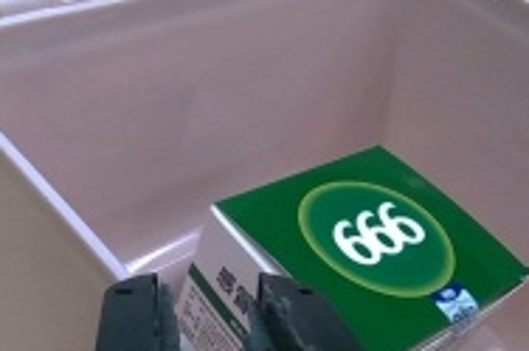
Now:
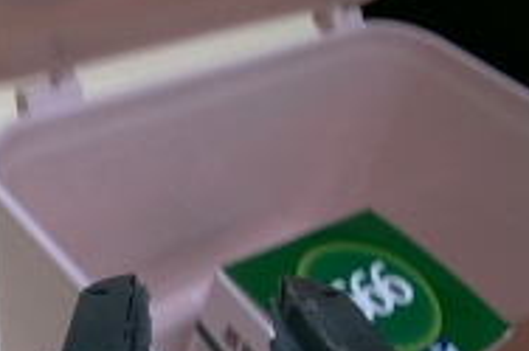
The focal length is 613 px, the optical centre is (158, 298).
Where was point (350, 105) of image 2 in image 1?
[358, 33]
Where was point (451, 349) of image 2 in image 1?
[464, 295]
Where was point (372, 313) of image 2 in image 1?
[380, 252]
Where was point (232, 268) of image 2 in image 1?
[229, 206]
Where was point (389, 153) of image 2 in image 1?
[399, 85]
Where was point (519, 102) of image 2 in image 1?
out of view
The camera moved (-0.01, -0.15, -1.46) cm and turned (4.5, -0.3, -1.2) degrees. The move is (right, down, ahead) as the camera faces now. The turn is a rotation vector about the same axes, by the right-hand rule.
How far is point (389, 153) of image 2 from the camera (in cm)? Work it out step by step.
Match in image 1: (399, 85)
Lens distortion: small
Without the rotation = (399, 85) rotated by (-4.5, 0.3, 1.2) degrees = (401, 142)
Parallax in x = 401 − 389 = 12 px
Pixels from centre = 401 − 158 = 243 px
Depth = (focal length × move right − pixels from centre × move ahead) ÷ parallax = (613 × (-0.01) − 243 × (-1.46)) ÷ 12 = (-6.13 − (-354.78)) ÷ 12 = 348.65 ÷ 12 = 29.1 cm
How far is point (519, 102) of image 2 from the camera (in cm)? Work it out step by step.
Match in image 1: out of view, so can't triangulate
Depth ≈ 25.1 cm
